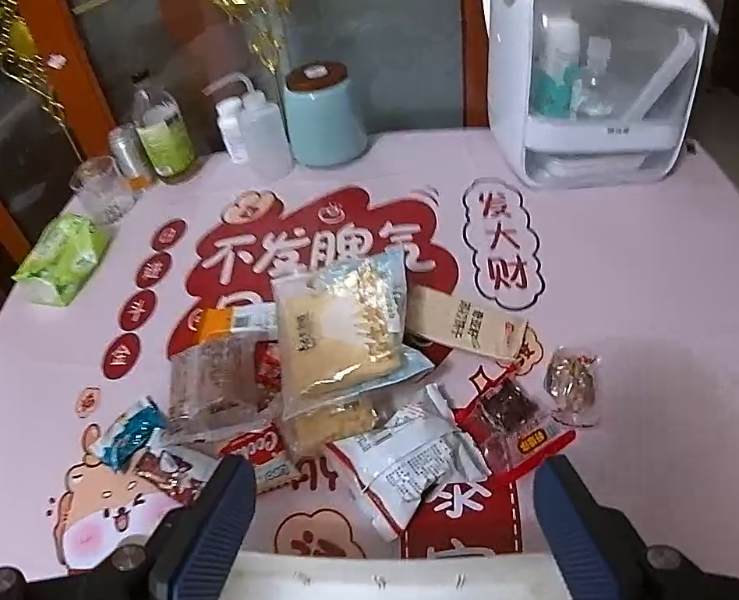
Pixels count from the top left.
Measured point to point, the pale yellow bread packet at x=335, y=329 and the dark red jerky pack at x=510, y=414 are 16.2 cm apart.
The nearer to the camera, of the white storage box at x=596, y=72 and the pale yellow bread packet at x=335, y=329, is the pale yellow bread packet.
The camera depth at the brown wrapper at x=171, y=473 is 38.4 cm.
Comparing the orange-ended packet at x=230, y=322 and the dark red jerky pack at x=510, y=414, the smaller distance from the camera belongs to the dark red jerky pack.
The 3D distance between the brown wrapper at x=171, y=473 and the white storage box at x=596, y=72 comes to 61.2 cm.
The range from the camera to the grey-white sachet at x=409, y=461 is 33.5 cm.
The estimated depth of the blue-and-white candy wrapper at x=130, y=434 from the camera is 40.7 cm.
The estimated depth of the tan stick packet at x=468, y=329 from the camera is 42.7 cm.
